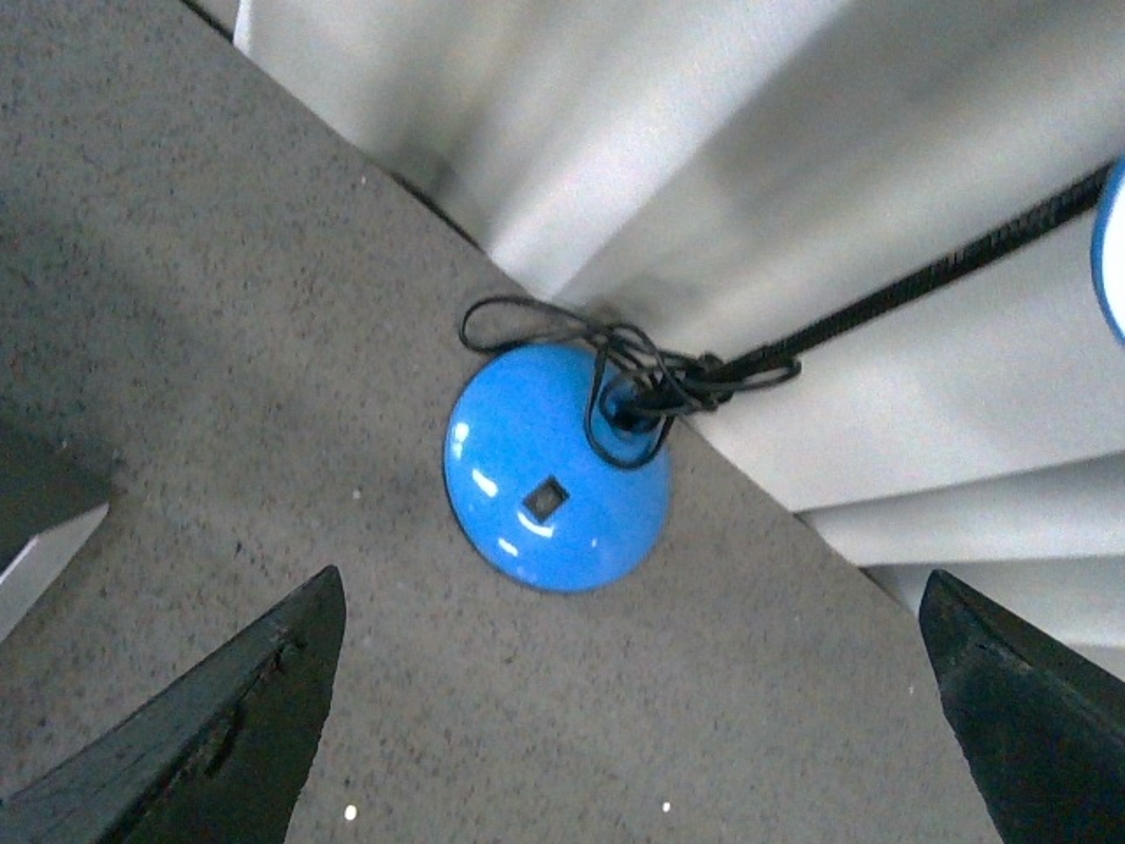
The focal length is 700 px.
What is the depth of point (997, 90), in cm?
22.5
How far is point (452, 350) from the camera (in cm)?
37.5
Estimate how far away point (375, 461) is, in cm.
34.2
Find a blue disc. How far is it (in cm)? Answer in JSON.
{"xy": [559, 519], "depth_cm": 35.1}
